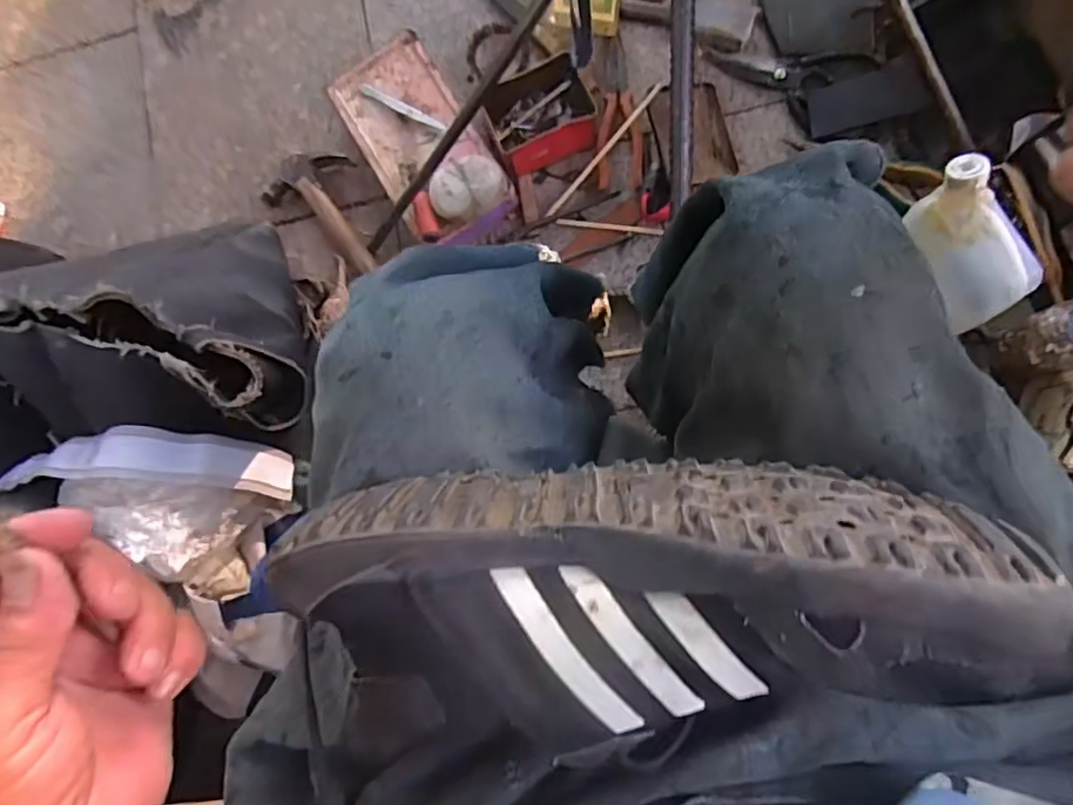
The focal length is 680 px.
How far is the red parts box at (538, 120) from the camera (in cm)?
74.0
